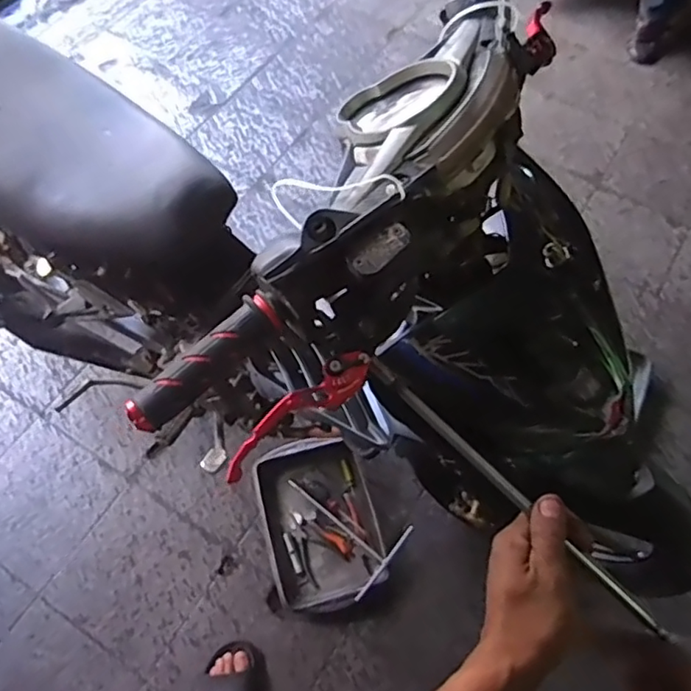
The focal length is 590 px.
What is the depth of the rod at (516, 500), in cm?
44.7
